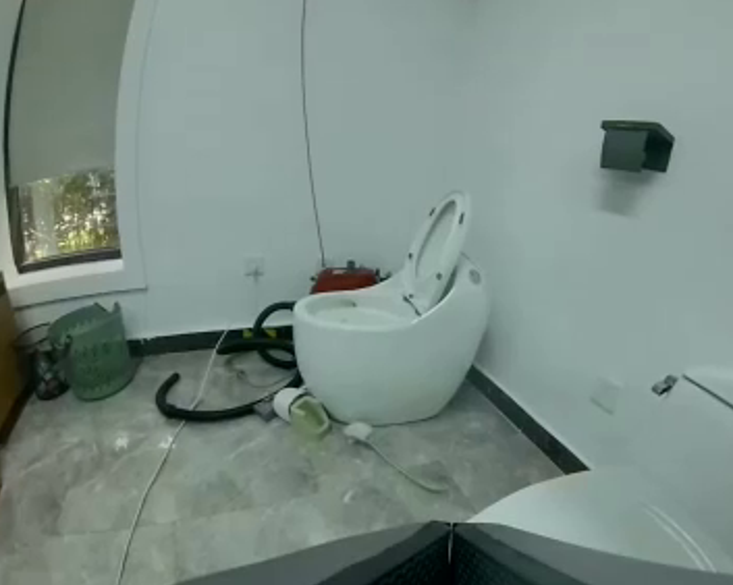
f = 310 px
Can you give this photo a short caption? Bathroom corner with a rounded white toilet
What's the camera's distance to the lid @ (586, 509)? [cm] 28
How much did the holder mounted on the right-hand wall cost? I can't tell what the wall holder cost from a photo.
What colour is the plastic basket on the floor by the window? The basket is green.
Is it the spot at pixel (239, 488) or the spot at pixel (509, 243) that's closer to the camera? spot at pixel (239, 488)
